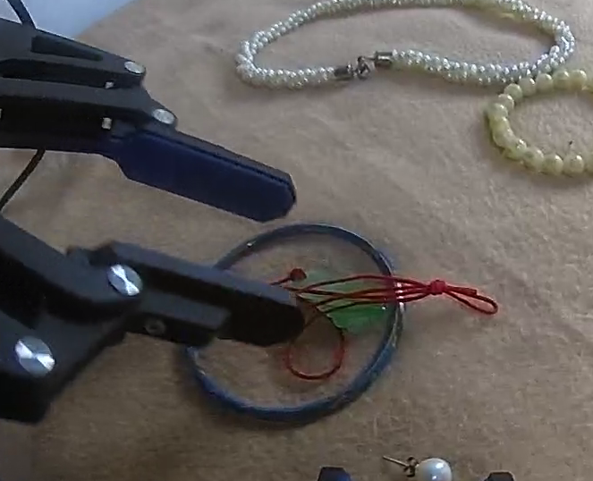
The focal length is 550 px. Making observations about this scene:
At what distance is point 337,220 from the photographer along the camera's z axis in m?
0.184

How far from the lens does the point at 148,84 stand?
29.3 centimetres

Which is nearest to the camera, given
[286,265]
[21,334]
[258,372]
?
[21,334]

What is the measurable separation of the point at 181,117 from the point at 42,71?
0.352ft

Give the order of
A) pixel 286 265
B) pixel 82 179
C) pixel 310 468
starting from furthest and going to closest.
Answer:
pixel 82 179, pixel 286 265, pixel 310 468

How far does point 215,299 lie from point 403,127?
114mm

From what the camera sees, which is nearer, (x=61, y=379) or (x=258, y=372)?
(x=61, y=379)

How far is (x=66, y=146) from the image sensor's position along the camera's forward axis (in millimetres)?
153

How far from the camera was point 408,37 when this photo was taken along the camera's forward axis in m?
0.251

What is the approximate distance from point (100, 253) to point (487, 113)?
0.152 m

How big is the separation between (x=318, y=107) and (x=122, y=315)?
14.6 cm

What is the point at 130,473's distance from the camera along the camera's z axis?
5.72 inches

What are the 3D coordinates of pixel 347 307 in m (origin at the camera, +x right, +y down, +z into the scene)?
(0.015, 0.020, 0.161)

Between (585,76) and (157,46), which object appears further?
(157,46)

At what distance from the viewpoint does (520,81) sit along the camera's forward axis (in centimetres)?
20.4

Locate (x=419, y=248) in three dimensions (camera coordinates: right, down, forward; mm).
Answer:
(38, 2, 167)

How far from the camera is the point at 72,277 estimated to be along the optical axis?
10.6cm

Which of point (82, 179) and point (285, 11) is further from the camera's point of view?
point (285, 11)

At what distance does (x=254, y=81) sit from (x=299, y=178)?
7.7 centimetres

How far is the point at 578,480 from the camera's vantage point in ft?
0.350

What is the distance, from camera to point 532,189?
0.170 meters

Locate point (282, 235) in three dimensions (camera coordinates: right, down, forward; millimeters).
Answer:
(-5, -2, 188)
